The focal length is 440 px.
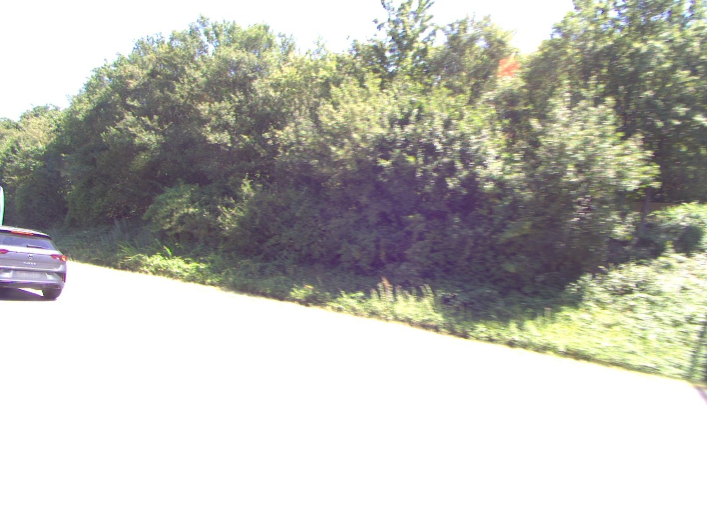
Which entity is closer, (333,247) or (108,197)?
(333,247)

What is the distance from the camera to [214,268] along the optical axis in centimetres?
2347

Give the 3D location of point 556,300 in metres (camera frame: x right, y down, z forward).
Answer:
(7.67, 1.28, 15.93)

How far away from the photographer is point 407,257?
60.3ft

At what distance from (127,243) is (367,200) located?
18.3m

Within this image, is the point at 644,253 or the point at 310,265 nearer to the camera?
the point at 644,253

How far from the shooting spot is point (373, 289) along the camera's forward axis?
62.9 ft

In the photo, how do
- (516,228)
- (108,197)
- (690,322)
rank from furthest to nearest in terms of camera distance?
(108,197) → (516,228) → (690,322)

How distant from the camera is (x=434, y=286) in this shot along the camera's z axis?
58.4 feet

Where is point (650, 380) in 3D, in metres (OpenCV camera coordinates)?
(6.80, 2.53, 9.51)

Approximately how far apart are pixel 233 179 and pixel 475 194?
15.0 m

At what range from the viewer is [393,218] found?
19610 millimetres

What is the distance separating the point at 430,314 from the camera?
15861 millimetres

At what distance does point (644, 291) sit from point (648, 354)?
398 centimetres

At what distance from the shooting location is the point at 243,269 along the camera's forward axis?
23337 mm

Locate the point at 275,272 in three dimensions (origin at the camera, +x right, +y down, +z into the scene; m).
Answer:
(-3.85, 0.39, 22.13)

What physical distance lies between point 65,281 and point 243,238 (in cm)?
1427

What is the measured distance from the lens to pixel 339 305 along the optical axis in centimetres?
1774

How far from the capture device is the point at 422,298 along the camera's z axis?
17.6 metres

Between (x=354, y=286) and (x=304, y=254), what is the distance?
4.21 metres

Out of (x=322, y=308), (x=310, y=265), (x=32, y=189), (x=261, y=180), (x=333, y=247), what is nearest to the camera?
(x=322, y=308)

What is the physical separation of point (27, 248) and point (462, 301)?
12326mm

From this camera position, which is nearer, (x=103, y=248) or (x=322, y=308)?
(x=322, y=308)
